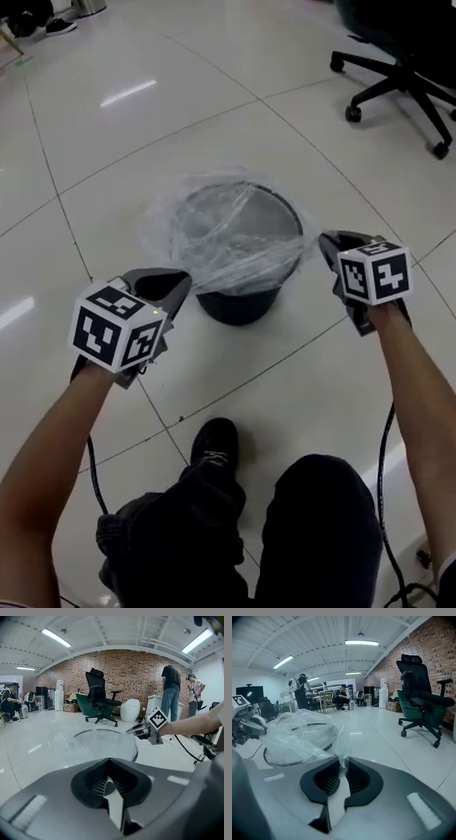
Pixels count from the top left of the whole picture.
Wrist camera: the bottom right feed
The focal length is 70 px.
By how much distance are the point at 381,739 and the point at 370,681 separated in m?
5.12

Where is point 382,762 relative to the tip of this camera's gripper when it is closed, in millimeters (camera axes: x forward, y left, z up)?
(239, -239, -162)

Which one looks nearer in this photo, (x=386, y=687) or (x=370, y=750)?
(x=370, y=750)

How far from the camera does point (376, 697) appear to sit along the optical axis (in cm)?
298.6

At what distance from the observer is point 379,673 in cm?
260.9

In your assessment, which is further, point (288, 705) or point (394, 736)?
point (288, 705)

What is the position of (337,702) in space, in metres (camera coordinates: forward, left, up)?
(2.706, 0.291, 1.094)

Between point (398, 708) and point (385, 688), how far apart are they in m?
1.12

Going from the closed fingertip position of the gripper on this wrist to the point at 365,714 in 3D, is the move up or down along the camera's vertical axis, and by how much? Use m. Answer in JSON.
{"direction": "up", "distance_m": 0.403}

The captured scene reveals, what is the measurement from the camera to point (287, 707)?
9.493ft

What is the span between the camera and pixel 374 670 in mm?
3015

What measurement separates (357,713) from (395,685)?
6.134ft

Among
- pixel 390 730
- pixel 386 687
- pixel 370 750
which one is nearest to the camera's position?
pixel 370 750

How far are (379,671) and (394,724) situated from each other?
11.462 feet

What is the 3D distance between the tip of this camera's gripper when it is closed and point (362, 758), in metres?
0.35

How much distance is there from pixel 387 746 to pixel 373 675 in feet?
15.61

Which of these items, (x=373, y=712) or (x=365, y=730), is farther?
(x=373, y=712)

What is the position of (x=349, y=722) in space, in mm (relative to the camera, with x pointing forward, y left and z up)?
(1103, -84, 92)

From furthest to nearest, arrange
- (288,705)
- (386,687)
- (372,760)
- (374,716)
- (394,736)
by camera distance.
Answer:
(288,705), (386,687), (374,716), (394,736), (372,760)

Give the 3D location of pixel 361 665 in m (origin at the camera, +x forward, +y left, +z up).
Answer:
(3.340, -1.160, 4.177)

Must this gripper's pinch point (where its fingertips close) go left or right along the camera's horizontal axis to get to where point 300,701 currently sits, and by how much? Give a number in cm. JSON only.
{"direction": "left", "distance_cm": 137.0}

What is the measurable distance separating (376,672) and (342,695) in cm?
259.6

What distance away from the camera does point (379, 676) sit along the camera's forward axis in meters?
2.62

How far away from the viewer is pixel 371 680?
144.17 inches

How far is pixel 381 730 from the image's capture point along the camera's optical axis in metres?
0.73

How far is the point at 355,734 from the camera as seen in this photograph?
2.294ft

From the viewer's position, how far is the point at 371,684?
3.89 meters
